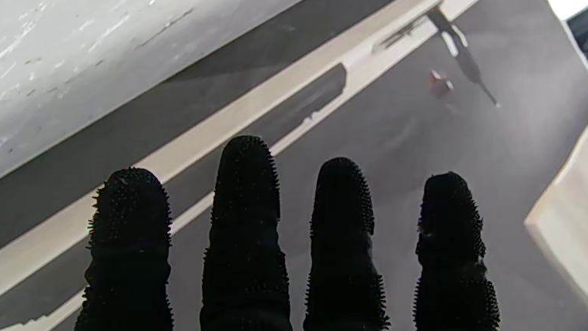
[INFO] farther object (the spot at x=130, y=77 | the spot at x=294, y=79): the spot at x=294, y=79
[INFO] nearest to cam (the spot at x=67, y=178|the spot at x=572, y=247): the spot at x=67, y=178
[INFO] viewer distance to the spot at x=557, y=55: 1.010 meters
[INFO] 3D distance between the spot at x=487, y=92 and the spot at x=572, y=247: 0.395 meters
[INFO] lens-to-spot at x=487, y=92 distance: 0.873 meters
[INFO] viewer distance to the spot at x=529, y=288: 0.799 meters
